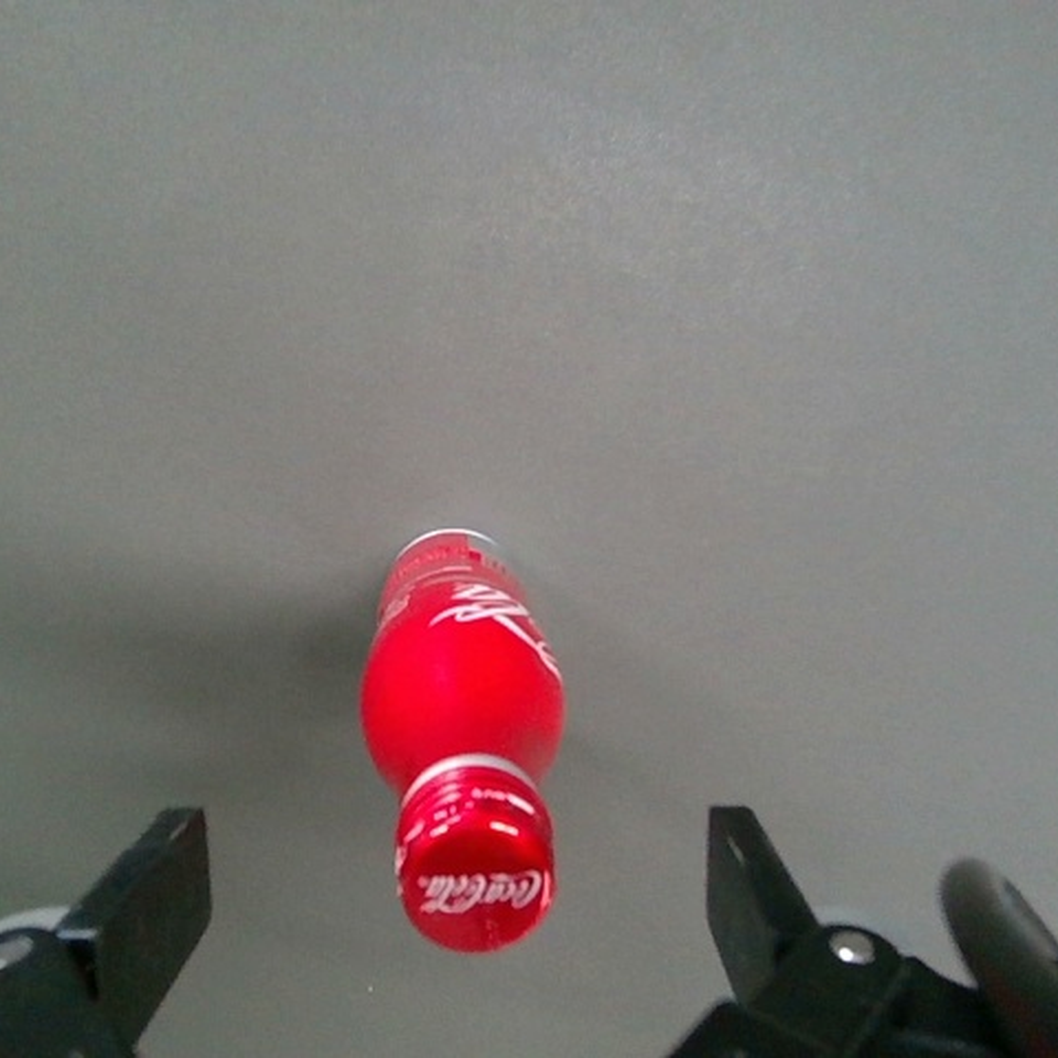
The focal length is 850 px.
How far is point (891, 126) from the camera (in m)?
0.290
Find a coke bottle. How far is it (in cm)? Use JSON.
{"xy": [463, 699], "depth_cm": 17.8}
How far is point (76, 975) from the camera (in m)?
0.095
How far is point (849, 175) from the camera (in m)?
0.293
